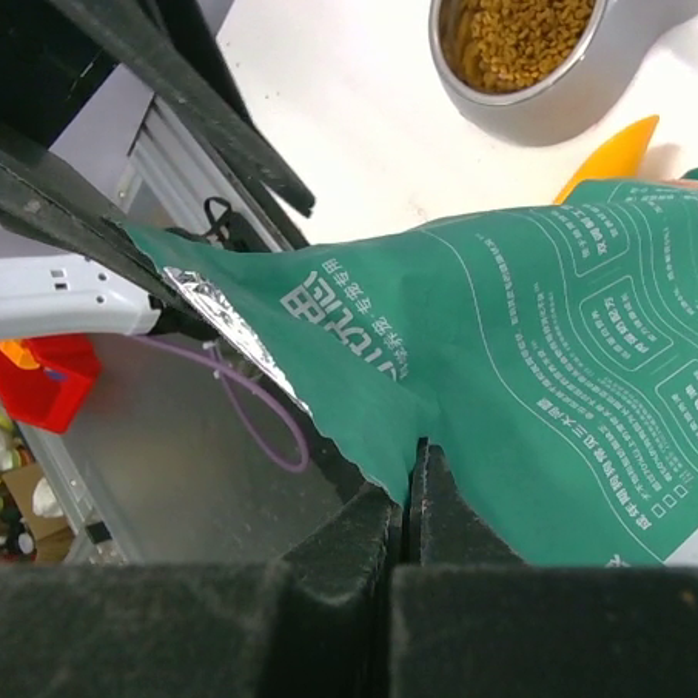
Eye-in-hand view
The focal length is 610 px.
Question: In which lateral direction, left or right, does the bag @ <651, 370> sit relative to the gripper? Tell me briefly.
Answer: Hmm, right.

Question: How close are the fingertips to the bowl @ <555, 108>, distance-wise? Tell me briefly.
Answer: 34.7 centimeters from the fingertips.

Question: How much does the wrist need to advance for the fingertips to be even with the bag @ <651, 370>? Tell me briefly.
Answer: Roughly 4.7 centimeters ahead of the tips.

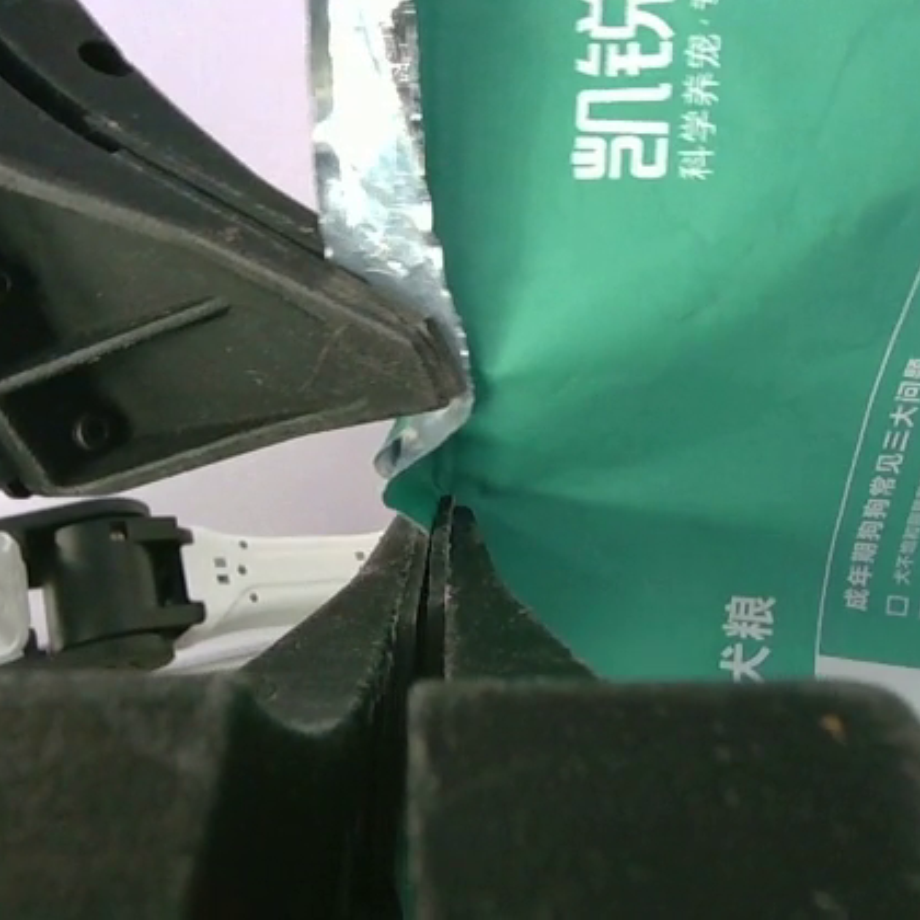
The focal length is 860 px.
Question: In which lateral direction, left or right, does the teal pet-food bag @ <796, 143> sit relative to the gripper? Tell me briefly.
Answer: Hmm, right.

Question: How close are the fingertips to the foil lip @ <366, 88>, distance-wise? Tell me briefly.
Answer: 7.1 centimeters from the fingertips.

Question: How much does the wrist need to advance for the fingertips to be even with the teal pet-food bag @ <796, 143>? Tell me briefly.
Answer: Roughly 1.4 centimeters ahead of the tips.

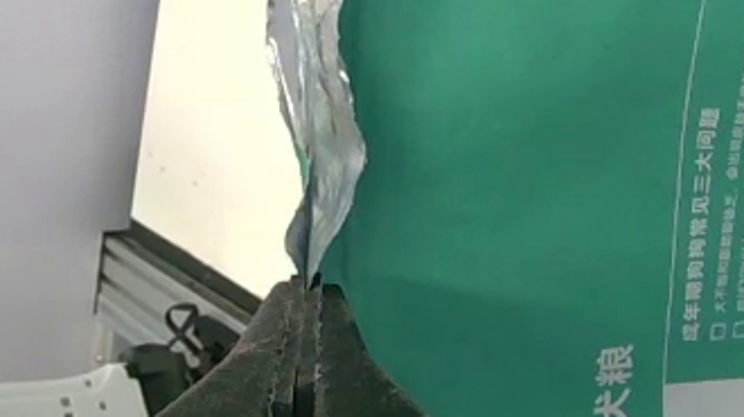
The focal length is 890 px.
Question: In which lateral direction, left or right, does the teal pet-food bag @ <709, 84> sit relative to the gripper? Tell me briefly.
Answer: Hmm, right.

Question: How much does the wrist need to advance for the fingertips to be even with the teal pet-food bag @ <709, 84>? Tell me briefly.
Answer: Roughly 3.9 centimeters ahead of the tips.

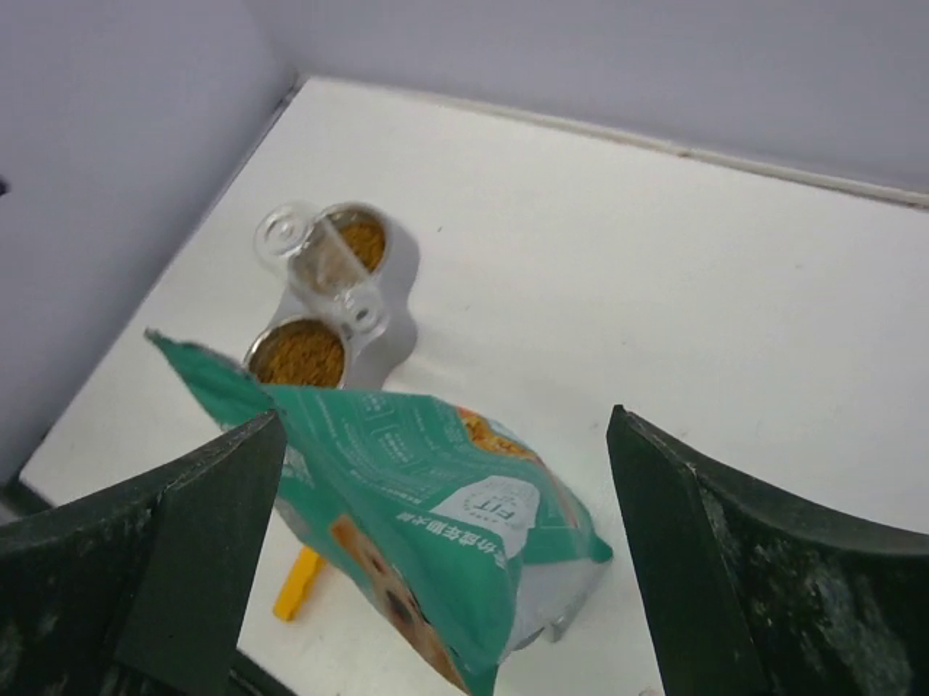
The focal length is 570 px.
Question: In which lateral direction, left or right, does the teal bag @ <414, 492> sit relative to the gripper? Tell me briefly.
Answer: Hmm, left.

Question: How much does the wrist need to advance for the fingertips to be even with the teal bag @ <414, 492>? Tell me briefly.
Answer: Roughly 5.7 centimeters ahead of the tips.

